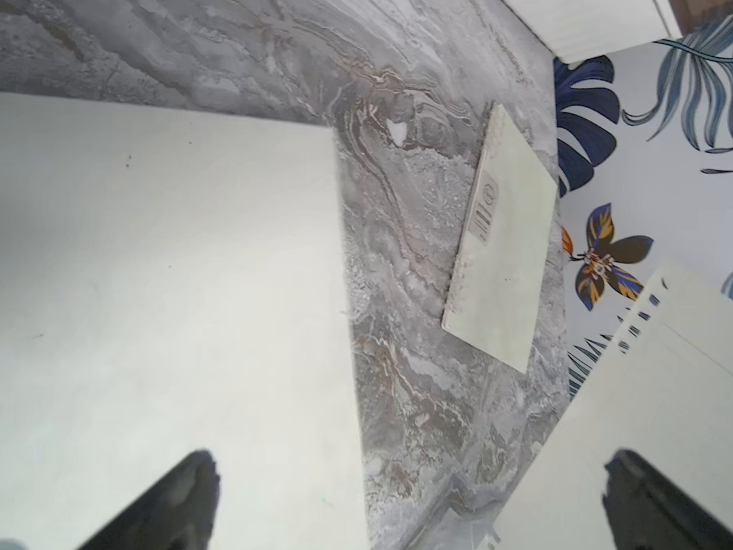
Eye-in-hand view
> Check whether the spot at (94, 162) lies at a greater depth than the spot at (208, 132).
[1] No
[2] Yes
[1]
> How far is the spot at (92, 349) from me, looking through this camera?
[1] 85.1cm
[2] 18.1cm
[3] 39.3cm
[2]
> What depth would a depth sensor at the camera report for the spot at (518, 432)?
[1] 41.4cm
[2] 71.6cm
[1]
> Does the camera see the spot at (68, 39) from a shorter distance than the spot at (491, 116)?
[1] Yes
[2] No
[1]
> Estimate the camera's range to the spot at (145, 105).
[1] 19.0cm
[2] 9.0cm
[1]
